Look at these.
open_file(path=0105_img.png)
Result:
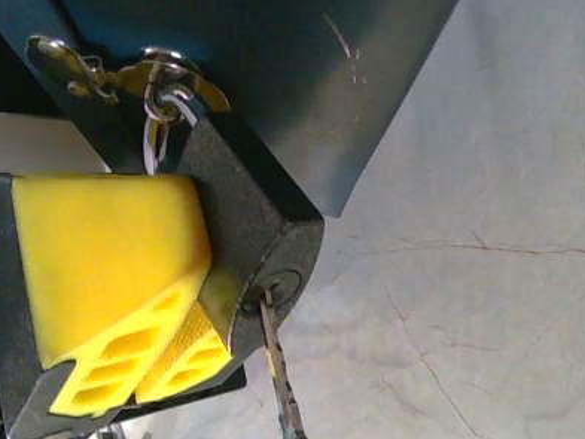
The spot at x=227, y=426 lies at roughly 0.300 m from the camera.
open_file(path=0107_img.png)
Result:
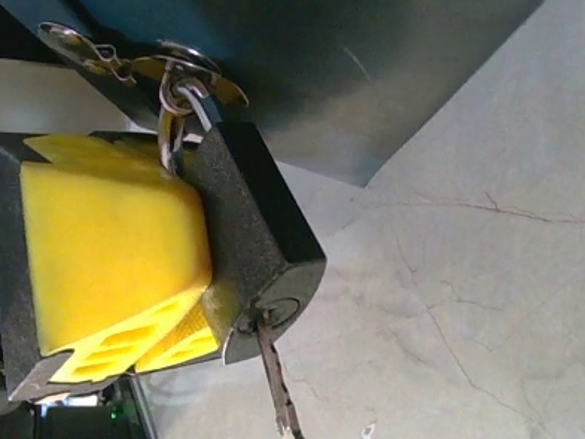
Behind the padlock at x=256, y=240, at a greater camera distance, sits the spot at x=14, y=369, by 0.032 m.
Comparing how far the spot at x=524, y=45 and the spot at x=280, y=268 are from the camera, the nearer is the spot at x=280, y=268.
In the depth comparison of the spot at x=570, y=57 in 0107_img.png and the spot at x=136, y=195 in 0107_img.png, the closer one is the spot at x=136, y=195 in 0107_img.png.
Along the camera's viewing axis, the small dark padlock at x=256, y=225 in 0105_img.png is 0.089 m out.
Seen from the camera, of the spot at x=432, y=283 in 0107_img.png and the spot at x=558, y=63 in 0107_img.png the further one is the spot at x=432, y=283 in 0107_img.png.
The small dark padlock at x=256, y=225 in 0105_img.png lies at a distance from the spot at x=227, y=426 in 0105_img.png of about 0.239 m.
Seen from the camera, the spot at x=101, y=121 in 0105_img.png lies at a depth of 0.119 m.
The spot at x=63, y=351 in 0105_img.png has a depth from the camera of 0.098 m.
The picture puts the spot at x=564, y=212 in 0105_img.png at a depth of 0.140 m.
